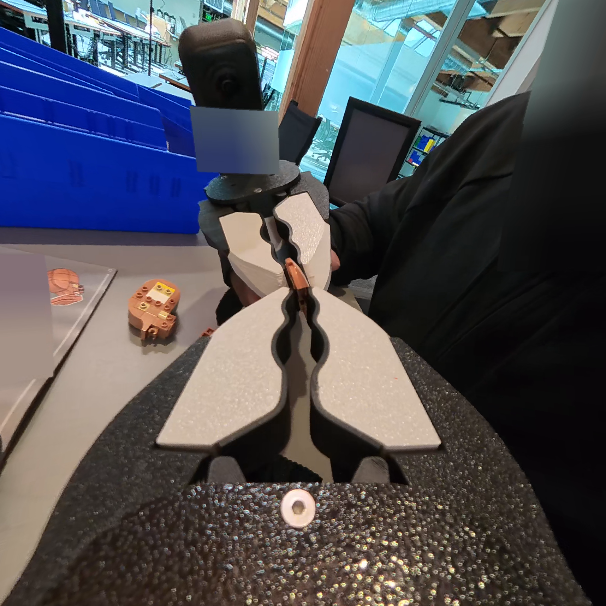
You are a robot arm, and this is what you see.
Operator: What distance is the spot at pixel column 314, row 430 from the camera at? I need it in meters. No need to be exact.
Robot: 0.07
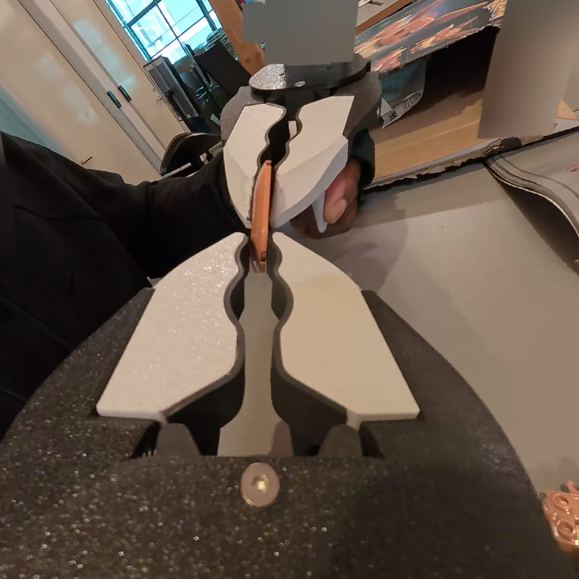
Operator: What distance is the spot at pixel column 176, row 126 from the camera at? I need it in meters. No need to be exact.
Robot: 3.76
